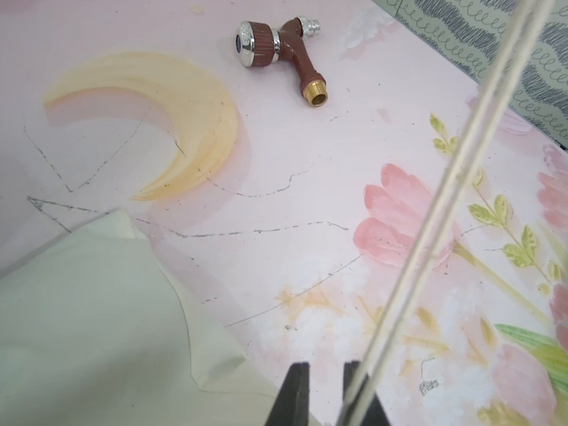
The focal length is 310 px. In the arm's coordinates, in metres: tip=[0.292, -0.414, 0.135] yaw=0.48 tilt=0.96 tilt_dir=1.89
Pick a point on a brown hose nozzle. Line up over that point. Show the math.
Brown hose nozzle: at (266, 44)
Spot straight below the gripper: (281, 377)
Offset right in the image ≈ -0.035 m
Offset up in the image ≈ 0.270 m
Image right, in the arm's axes = (cos(yaw), sin(yaw)) = (cos(0.48), sin(0.48)) = (0.887, 0.462)
Image up, in the arm's axes = (-sin(yaw), cos(yaw)) = (-0.462, 0.887)
Move = offset right × image right + offset up × image up = -0.035 × (0.887, 0.462) + 0.270 × (-0.462, 0.887) = (-0.156, 0.223) m
Target = tip + move = (0.292, -0.414) + (-0.156, 0.223) = (0.136, -0.191) m
Distance to move = √((-0.156)² + 0.223²) = 0.272 m
Lined up already (within 0.02 m)? 0.272 ≥ 0.02, so no
